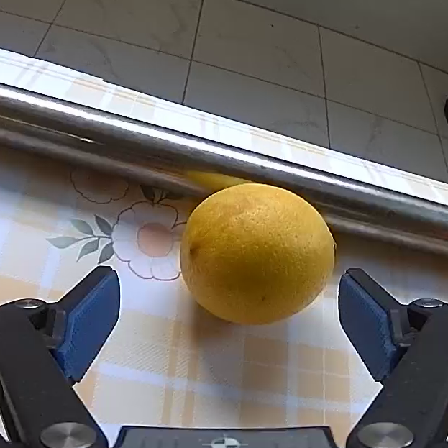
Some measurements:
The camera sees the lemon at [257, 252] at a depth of 7.3 inches.
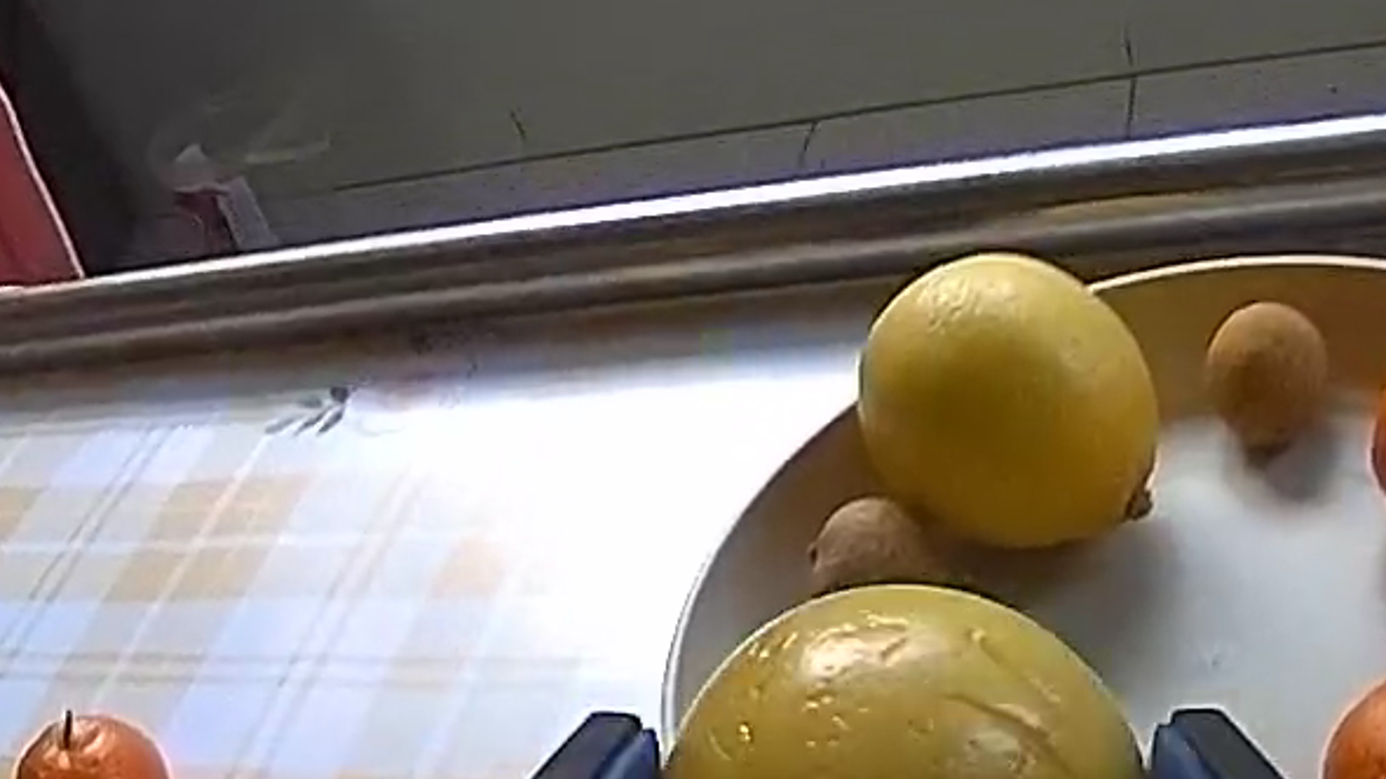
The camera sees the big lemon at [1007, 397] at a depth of 12.9 inches.
